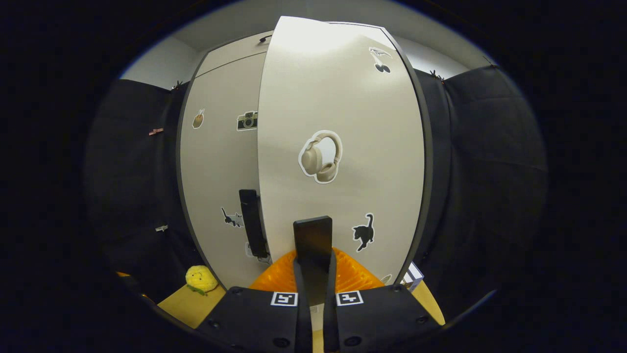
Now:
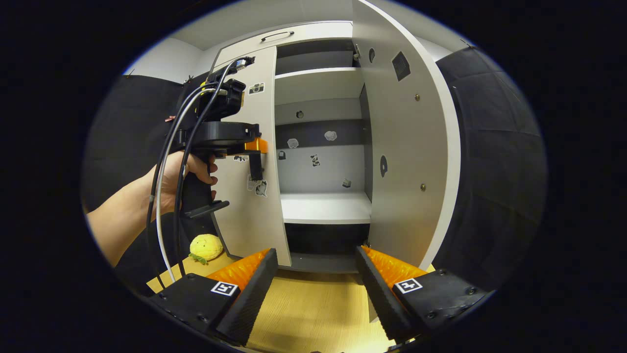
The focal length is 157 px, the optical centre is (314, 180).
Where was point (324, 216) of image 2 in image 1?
hidden
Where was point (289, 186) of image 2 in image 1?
hidden
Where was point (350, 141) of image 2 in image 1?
hidden
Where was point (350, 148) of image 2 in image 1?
hidden
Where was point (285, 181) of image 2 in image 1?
hidden
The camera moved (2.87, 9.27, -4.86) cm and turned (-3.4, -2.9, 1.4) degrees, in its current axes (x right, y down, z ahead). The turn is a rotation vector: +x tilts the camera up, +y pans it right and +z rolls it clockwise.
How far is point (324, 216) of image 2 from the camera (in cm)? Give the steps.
In image 1: hidden, so can't triangulate
Estimated depth: about 40.5 cm
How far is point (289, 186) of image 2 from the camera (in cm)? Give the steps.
In image 1: hidden, so can't triangulate
Estimated depth: about 65.7 cm
